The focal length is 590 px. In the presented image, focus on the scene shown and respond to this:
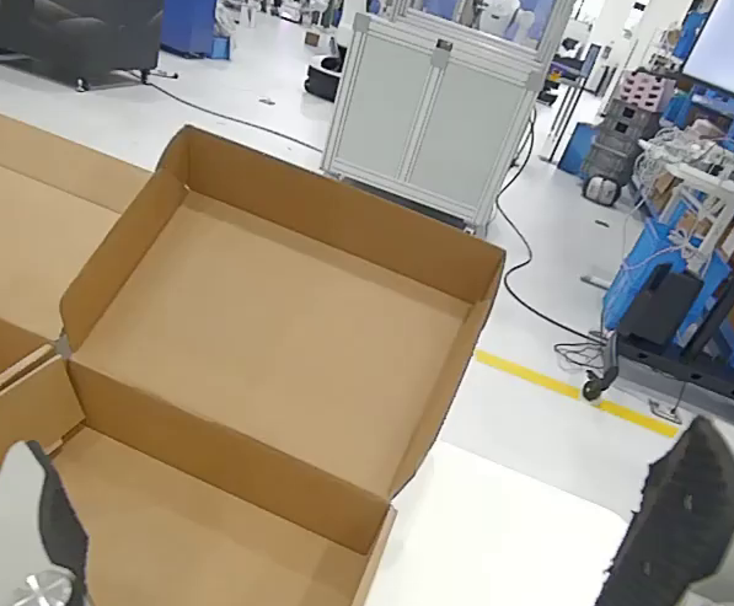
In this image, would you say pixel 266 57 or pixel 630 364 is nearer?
pixel 630 364

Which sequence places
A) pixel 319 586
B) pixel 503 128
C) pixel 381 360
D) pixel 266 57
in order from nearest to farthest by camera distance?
1. pixel 319 586
2. pixel 381 360
3. pixel 503 128
4. pixel 266 57

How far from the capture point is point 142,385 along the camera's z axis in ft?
1.635

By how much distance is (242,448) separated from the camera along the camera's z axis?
48.6cm

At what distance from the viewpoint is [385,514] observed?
46.3 cm

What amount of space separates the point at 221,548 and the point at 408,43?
9.367 feet

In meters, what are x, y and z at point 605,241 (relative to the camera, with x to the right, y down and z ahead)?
(1.510, -0.397, 3.920)

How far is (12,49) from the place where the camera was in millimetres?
3454

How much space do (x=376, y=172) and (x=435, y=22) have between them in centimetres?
72.8

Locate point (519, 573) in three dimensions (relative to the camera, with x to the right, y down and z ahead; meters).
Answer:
(0.139, 0.250, 0.517)

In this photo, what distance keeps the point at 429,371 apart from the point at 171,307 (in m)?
0.238

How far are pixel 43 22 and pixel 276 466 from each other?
12.025 ft

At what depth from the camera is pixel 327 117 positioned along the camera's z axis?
4.617 metres

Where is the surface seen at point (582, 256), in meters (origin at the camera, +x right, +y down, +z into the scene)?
(1.224, -0.272, 3.525)

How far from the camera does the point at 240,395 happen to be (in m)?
0.499

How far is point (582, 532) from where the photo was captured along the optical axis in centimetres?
58.5

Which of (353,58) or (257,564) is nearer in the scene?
(257,564)

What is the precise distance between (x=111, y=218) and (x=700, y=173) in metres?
2.231

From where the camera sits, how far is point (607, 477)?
1.743 metres

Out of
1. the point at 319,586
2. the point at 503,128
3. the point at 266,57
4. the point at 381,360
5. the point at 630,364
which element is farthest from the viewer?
the point at 266,57

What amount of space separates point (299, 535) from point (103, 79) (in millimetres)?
4061

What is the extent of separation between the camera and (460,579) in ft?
1.624

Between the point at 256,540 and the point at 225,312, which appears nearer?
the point at 256,540
